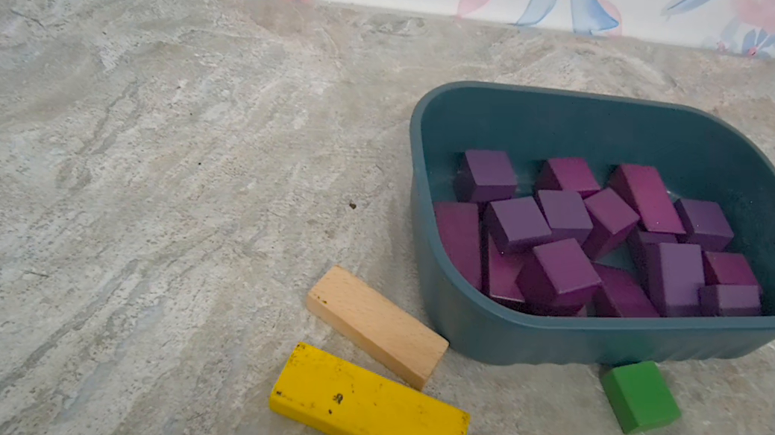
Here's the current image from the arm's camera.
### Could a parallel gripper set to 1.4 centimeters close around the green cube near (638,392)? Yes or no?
no

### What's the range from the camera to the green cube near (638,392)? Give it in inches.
About 10.5 inches from the camera.

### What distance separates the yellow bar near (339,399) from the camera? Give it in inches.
It's about 9.0 inches away.

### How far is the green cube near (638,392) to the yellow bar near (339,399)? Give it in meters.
The distance is about 0.156 meters.

